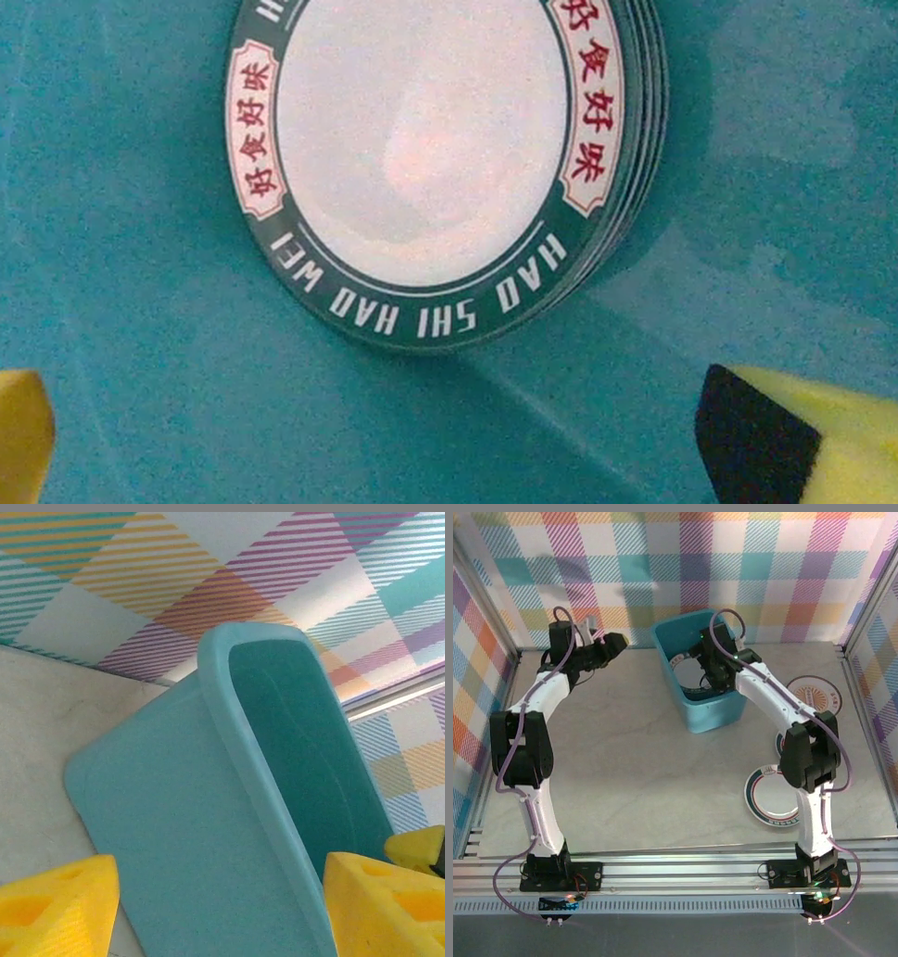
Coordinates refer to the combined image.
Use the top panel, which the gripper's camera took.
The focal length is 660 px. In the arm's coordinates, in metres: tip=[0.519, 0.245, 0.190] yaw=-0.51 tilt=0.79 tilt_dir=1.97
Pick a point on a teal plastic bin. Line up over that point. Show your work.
Teal plastic bin: pixel (39, 86)
Going straight down, the gripper lands at: (679, 254)
Error right in the picture ≈ -0.197 m
Error up in the picture ≈ 0.063 m
Picture right, in the arm's axes = (cos(yaw), sin(yaw)) = (cos(-0.51), sin(-0.51)) = (0.873, -0.488)
Picture up, in the arm's axes = (-sin(yaw), cos(yaw)) = (0.488, 0.873)
Move = error right × picture right + error up × picture up = -0.197 × (0.873, -0.488) + 0.063 × (0.488, 0.873) = (-0.141, 0.151) m
New position = tip + move = (0.519, 0.245) + (-0.141, 0.151) = (0.378, 0.396) m
Distance to move = √((-0.141)² + 0.151²) = 0.207 m
Lined up to begin with (within 0.02 m)? 0.207 ≥ 0.02, so no
